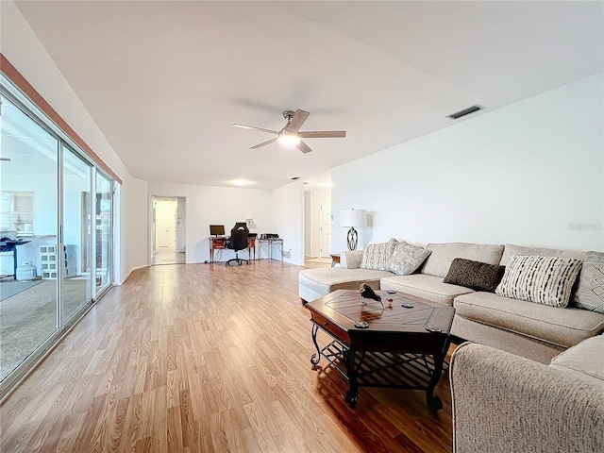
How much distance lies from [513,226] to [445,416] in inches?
89.2

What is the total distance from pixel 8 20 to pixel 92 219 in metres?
2.72

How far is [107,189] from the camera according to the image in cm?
442

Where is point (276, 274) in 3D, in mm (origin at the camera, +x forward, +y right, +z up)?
(5922, -600, -1101)

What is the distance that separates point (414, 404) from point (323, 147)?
352 centimetres

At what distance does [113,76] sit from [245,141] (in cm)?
178

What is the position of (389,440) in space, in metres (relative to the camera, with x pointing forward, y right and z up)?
(1.32, 0.45, -1.10)

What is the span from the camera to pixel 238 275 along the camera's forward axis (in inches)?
231

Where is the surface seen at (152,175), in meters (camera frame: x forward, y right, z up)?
(6.37, -3.72, 1.28)

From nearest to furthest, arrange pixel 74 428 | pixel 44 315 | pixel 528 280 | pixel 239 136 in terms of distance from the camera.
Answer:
pixel 74 428 < pixel 528 280 < pixel 44 315 < pixel 239 136

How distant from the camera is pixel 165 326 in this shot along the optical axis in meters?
2.82

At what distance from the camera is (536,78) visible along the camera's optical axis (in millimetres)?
2293

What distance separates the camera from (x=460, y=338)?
2361mm

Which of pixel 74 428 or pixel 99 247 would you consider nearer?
pixel 74 428

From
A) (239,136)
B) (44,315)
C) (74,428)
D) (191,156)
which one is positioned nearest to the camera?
(74,428)

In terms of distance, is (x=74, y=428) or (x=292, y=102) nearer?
(x=74, y=428)

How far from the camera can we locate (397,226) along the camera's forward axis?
13.6 ft

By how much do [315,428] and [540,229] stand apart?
2.84 meters

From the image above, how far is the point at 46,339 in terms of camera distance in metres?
2.26

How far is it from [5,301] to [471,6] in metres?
4.20

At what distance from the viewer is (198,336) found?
2562 mm

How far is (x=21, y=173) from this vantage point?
212 centimetres

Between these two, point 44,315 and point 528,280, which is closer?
point 528,280
